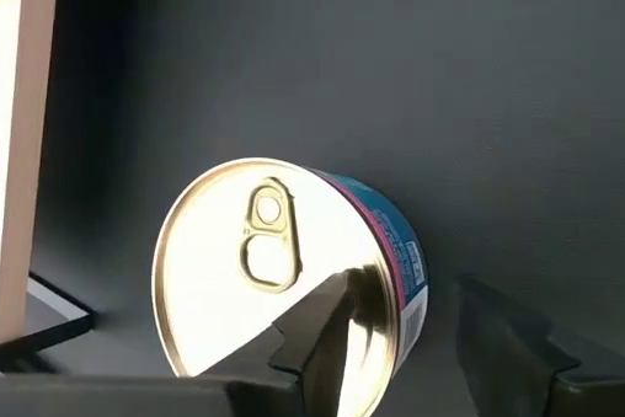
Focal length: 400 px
Pointing the fingers straight at the gold-topped can at x=274, y=263 calls for a shift of 34 mm to the left and 6 mm up.
The gold-topped can at x=274, y=263 lies ahead of the gripper tips, along the gripper axis, by 7 mm.
